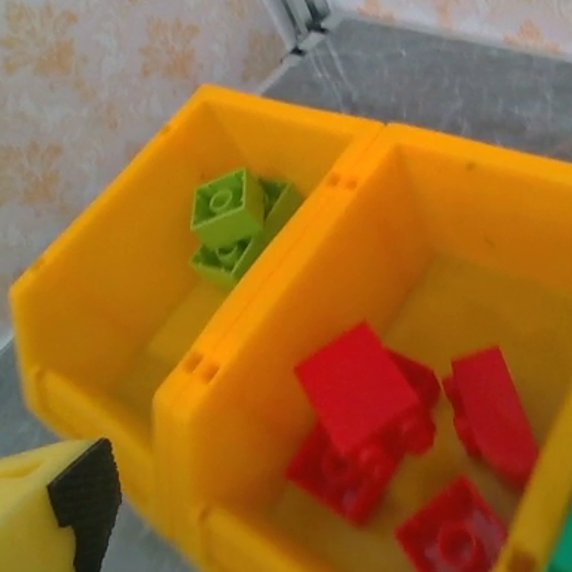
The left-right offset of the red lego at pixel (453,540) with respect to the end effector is 30 millimeters to the right.
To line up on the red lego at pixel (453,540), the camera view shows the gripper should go down.
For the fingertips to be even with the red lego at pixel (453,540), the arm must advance 62 millimeters.
